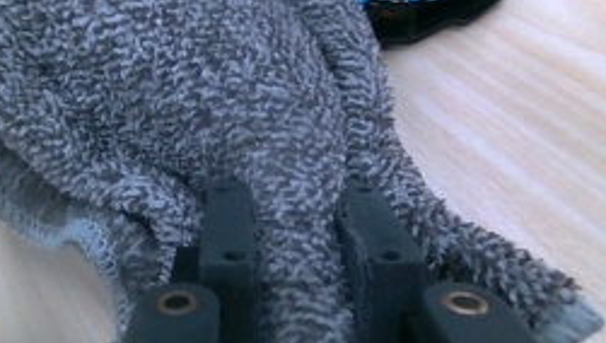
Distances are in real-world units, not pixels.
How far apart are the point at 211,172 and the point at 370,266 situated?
37mm

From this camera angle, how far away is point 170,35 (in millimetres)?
93

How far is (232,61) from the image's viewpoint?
0.096 m

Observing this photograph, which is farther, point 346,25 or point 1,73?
point 346,25

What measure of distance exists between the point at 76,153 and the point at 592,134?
0.118 metres

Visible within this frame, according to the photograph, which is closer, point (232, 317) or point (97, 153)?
point (232, 317)

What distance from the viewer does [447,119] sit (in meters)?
0.139

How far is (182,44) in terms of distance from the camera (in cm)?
9.3

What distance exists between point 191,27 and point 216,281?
0.048 metres

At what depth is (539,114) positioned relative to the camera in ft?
0.452

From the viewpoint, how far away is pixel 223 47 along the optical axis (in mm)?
96

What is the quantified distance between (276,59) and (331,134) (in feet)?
0.058

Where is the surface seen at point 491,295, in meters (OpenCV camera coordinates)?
(0.025, 0.016, 0.072)

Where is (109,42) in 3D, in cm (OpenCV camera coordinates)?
(-3.4, -2.3, 9.0)

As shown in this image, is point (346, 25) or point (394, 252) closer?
point (394, 252)

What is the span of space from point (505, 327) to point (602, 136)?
3.45 inches

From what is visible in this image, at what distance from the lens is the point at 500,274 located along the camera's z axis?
3.53 inches

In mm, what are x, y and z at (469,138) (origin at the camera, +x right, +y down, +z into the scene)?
(41, -8, 136)

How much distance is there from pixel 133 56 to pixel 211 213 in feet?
0.105

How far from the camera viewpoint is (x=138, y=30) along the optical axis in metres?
0.091

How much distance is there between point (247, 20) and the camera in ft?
0.326
